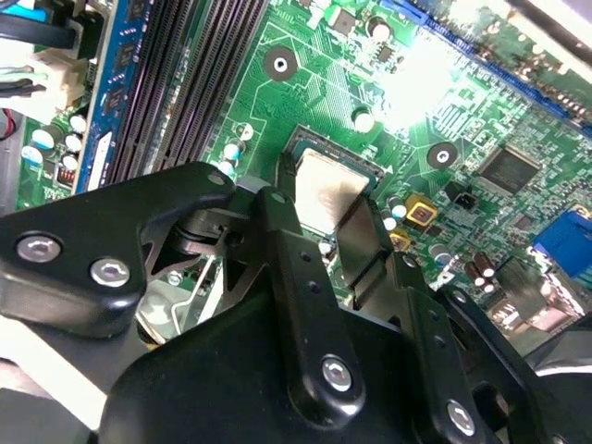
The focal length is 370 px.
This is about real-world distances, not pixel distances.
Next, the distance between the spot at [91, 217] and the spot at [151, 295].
14.8 cm.

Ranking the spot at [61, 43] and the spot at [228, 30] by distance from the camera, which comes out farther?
The spot at [228, 30].

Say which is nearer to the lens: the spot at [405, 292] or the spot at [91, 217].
The spot at [91, 217].

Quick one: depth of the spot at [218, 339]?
6.6 cm.

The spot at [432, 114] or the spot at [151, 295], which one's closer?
The spot at [432, 114].

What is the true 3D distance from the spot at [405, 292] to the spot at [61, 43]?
12.2 cm.

